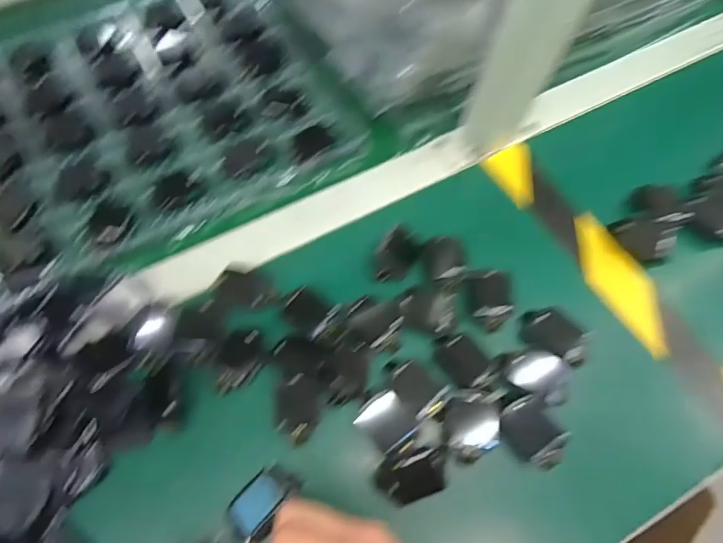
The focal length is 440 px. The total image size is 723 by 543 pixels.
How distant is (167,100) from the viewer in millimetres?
430

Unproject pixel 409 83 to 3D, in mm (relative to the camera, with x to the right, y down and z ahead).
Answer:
(38, -158, 386)

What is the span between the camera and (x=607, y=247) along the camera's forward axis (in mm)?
395

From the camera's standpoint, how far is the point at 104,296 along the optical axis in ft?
1.076

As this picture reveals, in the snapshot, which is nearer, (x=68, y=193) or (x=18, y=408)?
(x=18, y=408)

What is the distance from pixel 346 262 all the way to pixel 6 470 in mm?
285

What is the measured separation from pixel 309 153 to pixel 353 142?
43mm

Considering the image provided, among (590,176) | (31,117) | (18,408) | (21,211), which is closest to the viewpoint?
(18,408)

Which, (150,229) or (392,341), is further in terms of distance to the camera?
(150,229)

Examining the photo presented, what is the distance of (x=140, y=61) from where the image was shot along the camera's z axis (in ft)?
1.471

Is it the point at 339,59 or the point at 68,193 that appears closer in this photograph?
the point at 68,193

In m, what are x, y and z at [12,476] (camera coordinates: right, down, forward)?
(-0.227, 0.133, 0.257)

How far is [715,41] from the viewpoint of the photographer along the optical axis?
0.541 meters

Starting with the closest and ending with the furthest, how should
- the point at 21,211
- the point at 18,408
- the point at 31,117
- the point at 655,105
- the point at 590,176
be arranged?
the point at 18,408, the point at 21,211, the point at 31,117, the point at 655,105, the point at 590,176

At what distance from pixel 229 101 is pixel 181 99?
0.048 meters

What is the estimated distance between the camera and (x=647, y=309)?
37.4 cm

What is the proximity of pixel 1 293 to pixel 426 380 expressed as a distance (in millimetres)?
329

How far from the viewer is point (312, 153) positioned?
42.1cm

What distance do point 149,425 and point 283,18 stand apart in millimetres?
433

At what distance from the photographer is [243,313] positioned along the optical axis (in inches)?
13.07

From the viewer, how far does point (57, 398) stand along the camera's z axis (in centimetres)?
27.9

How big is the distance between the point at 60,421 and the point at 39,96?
1.093 ft

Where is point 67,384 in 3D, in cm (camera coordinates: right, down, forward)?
(-20.7, 7.9, 28.7)
